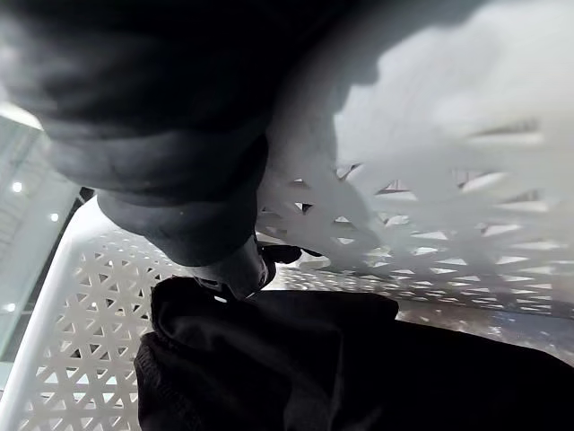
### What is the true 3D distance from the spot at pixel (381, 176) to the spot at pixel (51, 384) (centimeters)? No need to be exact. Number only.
22

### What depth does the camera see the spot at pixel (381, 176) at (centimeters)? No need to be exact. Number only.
7

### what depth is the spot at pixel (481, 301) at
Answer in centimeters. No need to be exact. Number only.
14

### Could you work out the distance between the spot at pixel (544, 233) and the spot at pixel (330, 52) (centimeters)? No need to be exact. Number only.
7

